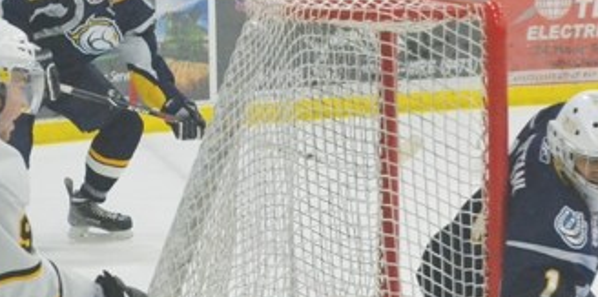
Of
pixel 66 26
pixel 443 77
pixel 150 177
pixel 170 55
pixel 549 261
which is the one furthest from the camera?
pixel 170 55

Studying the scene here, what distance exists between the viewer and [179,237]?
31.1 ft

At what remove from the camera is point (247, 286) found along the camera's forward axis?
9.10m

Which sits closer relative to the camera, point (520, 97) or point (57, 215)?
point (57, 215)

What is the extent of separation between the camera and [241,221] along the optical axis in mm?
9175

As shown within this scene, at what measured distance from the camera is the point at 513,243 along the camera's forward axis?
8233mm

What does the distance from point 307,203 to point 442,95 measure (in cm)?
51

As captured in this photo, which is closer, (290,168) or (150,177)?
(290,168)

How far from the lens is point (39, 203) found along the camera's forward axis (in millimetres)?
16274

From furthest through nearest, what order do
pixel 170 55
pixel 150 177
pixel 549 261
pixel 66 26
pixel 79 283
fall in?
pixel 170 55 → pixel 150 177 → pixel 66 26 → pixel 549 261 → pixel 79 283

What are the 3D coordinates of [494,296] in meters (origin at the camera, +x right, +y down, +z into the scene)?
(0.41, 0.31, 8.40)

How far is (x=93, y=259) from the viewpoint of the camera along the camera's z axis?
13528mm

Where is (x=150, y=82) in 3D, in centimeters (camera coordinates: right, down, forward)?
(-52, -23, 1400)

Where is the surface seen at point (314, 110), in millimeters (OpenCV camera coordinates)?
(36, -89, 9223)

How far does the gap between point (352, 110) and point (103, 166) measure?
497cm

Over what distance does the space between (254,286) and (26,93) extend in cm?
229

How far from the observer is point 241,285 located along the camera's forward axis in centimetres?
911

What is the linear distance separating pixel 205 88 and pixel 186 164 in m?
2.62

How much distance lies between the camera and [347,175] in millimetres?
9211

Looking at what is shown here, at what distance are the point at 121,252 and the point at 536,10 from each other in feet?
30.2

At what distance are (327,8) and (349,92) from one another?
318mm

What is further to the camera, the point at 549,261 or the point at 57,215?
the point at 57,215

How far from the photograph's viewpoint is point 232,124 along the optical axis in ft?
31.1
